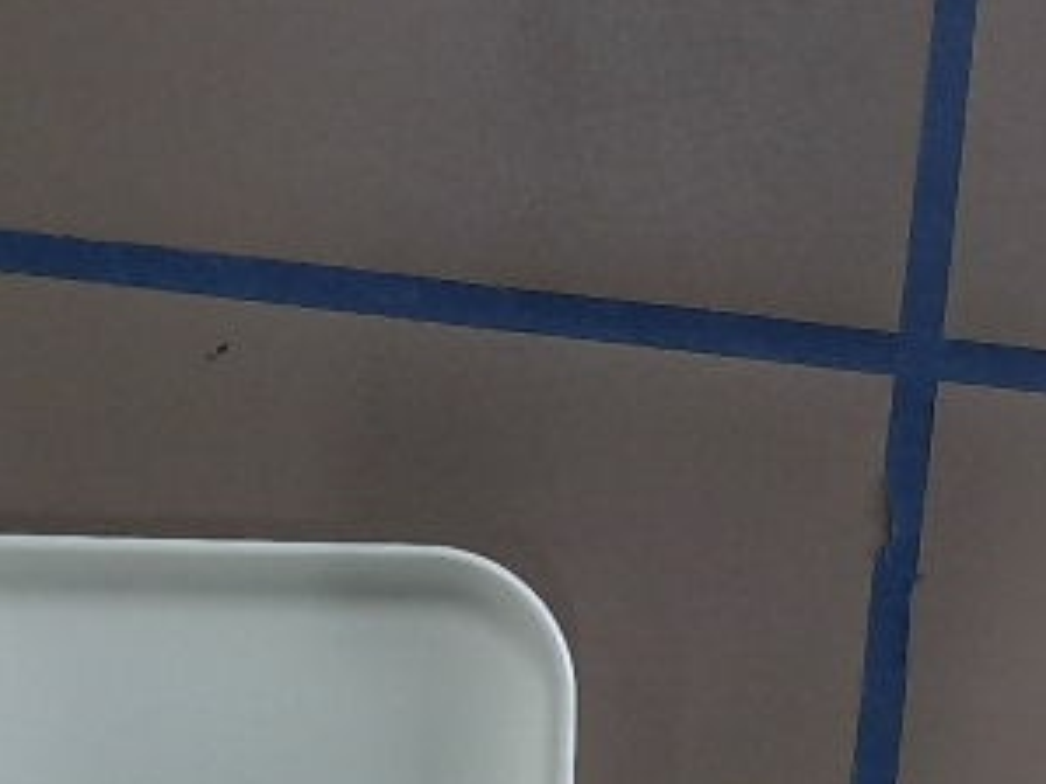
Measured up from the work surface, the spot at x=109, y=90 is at 0.000m.
